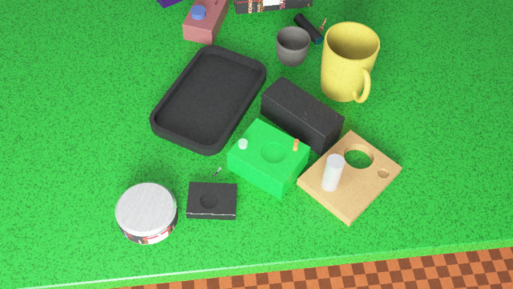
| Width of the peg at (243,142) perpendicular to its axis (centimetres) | 1.3 centimetres |
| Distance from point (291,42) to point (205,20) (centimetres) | 15.9 centimetres |
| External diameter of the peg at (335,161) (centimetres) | 2.5 centimetres |
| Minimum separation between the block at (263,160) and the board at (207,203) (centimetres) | 2.1 centimetres |
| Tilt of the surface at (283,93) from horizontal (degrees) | 0° |
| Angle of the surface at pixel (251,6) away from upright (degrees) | 0° |
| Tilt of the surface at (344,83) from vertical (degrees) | 4° |
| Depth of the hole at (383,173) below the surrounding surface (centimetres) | 0.5 centimetres |
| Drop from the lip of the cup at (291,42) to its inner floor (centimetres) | 4.0 centimetres |
